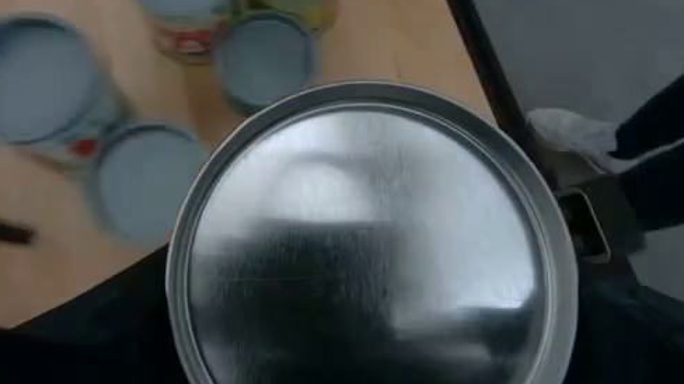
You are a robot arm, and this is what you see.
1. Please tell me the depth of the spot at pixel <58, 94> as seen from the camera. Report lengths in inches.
approximately 8.0 in
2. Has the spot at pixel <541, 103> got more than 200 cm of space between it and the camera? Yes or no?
no
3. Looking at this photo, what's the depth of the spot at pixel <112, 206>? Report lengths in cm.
approximately 21.9 cm
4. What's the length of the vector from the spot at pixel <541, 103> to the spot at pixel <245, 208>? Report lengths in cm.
approximately 129.5 cm
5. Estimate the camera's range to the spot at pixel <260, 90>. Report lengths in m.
approximately 0.269 m
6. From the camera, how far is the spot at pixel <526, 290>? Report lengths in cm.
approximately 7.9 cm
